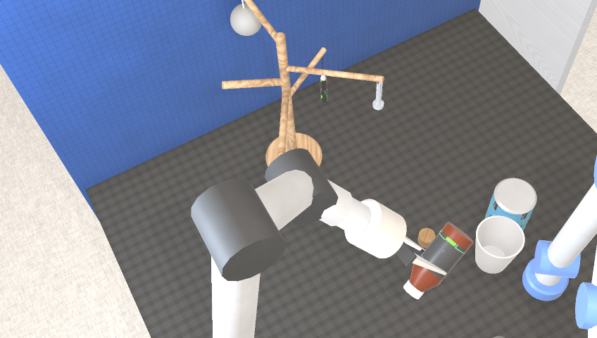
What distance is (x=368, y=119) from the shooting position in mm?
1490

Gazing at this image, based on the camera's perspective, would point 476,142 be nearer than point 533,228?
No

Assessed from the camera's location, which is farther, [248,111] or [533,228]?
[248,111]

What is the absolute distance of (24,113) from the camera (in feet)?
8.975

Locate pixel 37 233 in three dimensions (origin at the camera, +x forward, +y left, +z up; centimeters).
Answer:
(245.2, 90.2, -22.3)

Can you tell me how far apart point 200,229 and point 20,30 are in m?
0.571

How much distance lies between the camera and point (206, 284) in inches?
51.68

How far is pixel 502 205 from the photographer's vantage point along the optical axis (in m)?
1.242

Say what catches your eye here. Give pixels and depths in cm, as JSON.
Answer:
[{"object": "bolt", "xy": [378, 101], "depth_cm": 119.4}, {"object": "ball", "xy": [244, 20], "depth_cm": 122.0}, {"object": "can", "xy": [513, 201], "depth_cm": 124.4}, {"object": "cup", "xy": [498, 243], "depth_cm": 130.6}]

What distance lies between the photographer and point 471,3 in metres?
1.617

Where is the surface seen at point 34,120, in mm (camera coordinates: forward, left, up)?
(2714, 1010, 185)

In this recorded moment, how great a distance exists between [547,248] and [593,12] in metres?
1.167

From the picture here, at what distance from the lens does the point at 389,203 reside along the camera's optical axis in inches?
54.34

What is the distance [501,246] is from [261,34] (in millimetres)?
598

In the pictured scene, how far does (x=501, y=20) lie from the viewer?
246.6cm

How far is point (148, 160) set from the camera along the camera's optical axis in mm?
1467

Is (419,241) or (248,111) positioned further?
(248,111)

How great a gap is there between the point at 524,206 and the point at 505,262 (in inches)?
4.06
